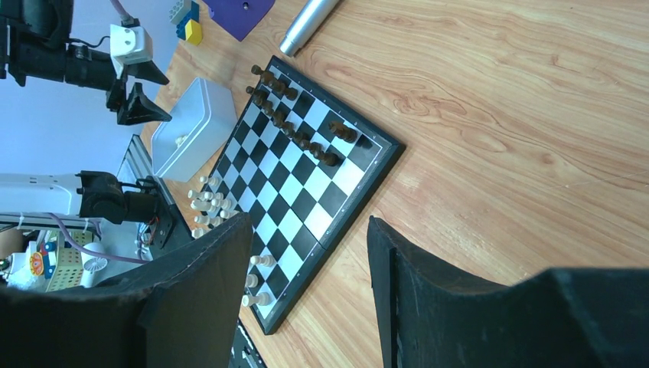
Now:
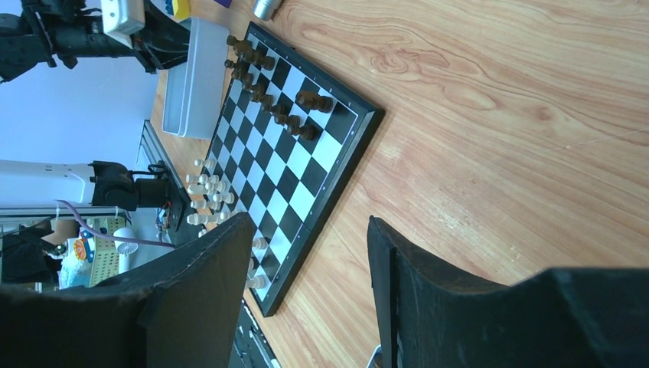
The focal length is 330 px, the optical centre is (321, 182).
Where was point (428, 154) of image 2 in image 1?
[445, 185]
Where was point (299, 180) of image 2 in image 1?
[317, 202]
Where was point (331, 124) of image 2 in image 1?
[354, 153]
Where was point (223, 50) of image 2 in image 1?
[240, 77]
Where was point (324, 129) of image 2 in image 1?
[346, 157]
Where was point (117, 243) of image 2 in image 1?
[85, 258]
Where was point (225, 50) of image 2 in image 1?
[241, 78]
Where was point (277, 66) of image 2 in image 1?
[299, 97]
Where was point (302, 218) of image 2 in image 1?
[317, 238]
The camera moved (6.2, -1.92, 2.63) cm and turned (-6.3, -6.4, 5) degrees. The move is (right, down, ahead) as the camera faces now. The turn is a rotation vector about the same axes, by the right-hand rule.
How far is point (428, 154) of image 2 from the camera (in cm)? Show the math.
In image 1: (445, 185)
Lens distortion: small
With the camera's turn undone = (445, 185) rotated by (6.3, 6.4, -5) degrees = (488, 135)
Disparity in x = 488 - 428 = 60 px
Pixels from centre = 488 - 321 = 167 px
Depth = (focal length × move right - pixels from centre × move ahead) / disparity = (330 × 6.2 - 167 × 2.63) / 60 = (2046 - 439.21) / 60 = 1606.79 / 60 = 26.8 cm
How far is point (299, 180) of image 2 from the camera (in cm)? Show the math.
In image 1: (317, 202)
Lens distortion: small
With the camera's turn undone = (317, 202) rotated by (6.3, 6.4, -5) degrees = (354, 164)
Disparity in x = 354 - 299 = 55 px
Pixels from centre = 354 - 321 = 33 px
Depth = (focal length × move right - pixels from centre × move ahead) / disparity = (330 × 6.2 - 33 × 2.63) / 55 = (2046 - 86.79) / 55 = 1959.21 / 55 = 35.6 cm
